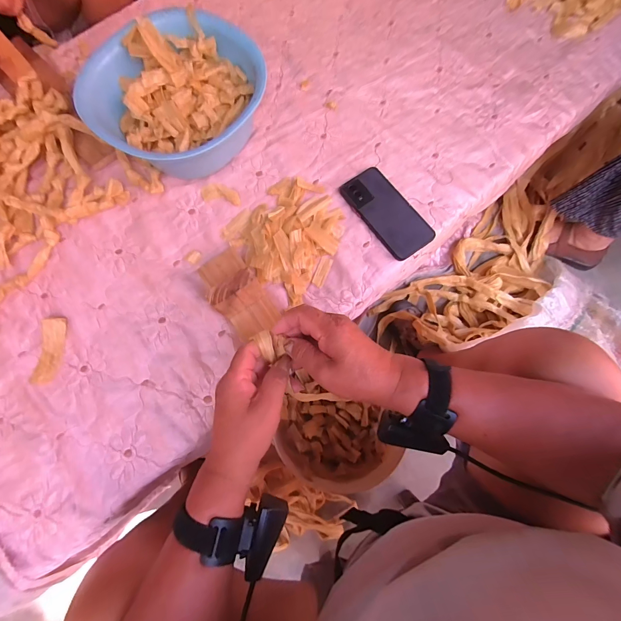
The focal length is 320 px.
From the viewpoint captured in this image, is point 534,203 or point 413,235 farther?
point 534,203

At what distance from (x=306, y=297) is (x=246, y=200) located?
0.654ft

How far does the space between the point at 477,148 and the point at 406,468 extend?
71.4 cm

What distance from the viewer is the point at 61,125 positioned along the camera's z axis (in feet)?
1.66

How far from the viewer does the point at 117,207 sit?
1.758 ft

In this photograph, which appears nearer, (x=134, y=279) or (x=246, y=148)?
(x=134, y=279)

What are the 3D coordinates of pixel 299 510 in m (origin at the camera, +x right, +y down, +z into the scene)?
(-0.024, 0.454, 0.720)

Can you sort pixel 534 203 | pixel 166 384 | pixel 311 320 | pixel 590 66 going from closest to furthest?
pixel 311 320, pixel 166 384, pixel 590 66, pixel 534 203

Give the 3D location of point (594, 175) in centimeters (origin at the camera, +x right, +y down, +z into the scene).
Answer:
(60.3, -28.7, 67.3)

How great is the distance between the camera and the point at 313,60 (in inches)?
23.99

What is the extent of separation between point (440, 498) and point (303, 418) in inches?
10.21

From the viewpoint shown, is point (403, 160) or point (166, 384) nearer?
point (166, 384)

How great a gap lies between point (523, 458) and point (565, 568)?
0.09 m

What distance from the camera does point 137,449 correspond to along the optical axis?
447 millimetres

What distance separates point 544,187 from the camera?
2.911ft

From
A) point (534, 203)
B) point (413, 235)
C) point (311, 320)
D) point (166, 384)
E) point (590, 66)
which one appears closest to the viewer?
point (311, 320)

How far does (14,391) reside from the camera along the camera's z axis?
47.0 centimetres

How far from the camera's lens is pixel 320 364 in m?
0.31

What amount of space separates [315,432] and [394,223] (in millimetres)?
405

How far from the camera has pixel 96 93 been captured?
480 millimetres

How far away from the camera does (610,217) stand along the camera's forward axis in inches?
27.01

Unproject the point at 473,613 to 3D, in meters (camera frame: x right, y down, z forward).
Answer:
(0.113, 0.209, 0.219)

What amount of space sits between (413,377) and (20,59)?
2.645 ft
